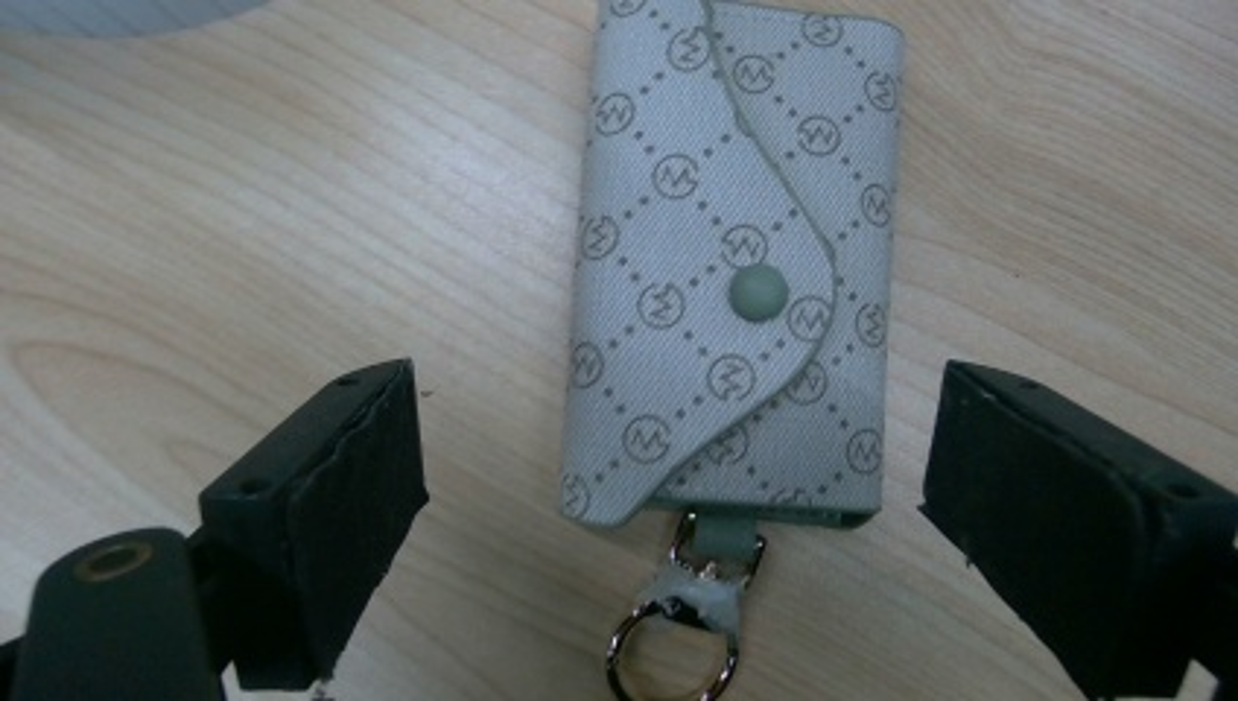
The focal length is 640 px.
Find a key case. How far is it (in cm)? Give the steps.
Location: (731, 264)
Edges: (576, 259), (888, 273)
Size in pixels = √((888 − 576)² + (273 − 259)²) = 312 px
Real size ≈ 6.1 cm
Depth = focal length × real size / size in pixels = 640 × 6.1 / 312 = 12.5 cm
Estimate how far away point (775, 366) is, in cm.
11.3
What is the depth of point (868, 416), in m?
0.120
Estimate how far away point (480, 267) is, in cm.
14.0
